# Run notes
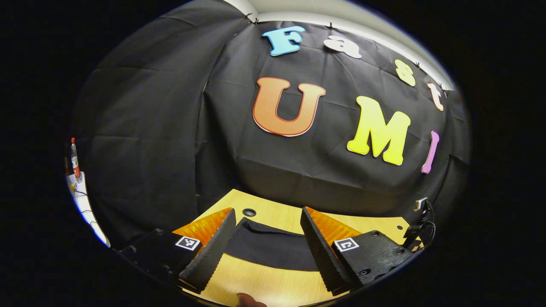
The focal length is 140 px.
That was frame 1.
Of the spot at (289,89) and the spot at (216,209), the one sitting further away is the spot at (289,89).
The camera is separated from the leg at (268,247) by 11.9 inches.
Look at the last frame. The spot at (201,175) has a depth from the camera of 27.5 inches.
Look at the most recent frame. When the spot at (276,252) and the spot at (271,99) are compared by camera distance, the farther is the spot at (271,99).
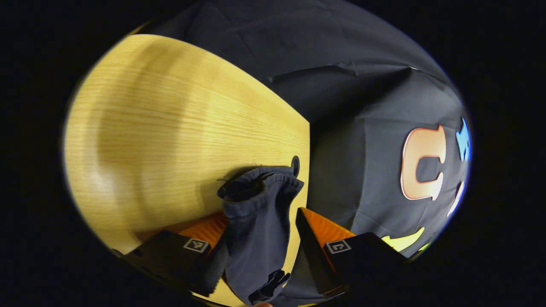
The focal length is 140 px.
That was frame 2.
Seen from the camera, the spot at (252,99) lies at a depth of 7.1 inches.
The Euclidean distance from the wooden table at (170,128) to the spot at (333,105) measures 19.5 inches.
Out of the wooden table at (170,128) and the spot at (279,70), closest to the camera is the wooden table at (170,128).
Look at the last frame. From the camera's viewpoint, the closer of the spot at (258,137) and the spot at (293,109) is the spot at (258,137).
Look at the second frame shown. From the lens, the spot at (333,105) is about 17.0 inches away.
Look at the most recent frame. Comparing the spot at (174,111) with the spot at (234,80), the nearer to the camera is the spot at (174,111).
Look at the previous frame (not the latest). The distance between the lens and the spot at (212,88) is 23.3 inches.
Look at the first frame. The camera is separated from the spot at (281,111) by 22.7 inches.
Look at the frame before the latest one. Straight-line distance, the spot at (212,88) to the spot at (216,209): 26.0 inches.
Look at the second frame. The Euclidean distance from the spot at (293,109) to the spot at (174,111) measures 11.0 inches.
